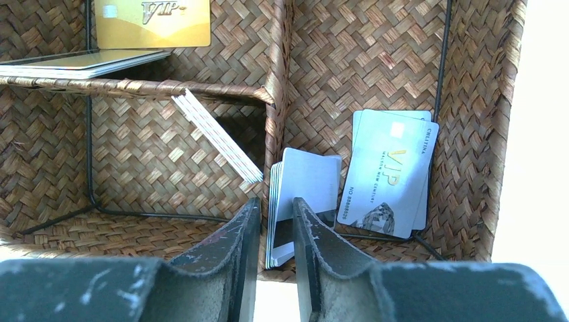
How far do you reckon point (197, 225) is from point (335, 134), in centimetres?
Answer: 12.4 cm
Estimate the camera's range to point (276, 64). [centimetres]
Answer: 13.5 cm
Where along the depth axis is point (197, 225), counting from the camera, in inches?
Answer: 8.7 in
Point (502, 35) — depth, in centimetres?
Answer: 13.8 cm
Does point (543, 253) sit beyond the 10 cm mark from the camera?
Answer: Yep
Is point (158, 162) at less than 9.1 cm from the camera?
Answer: Nope
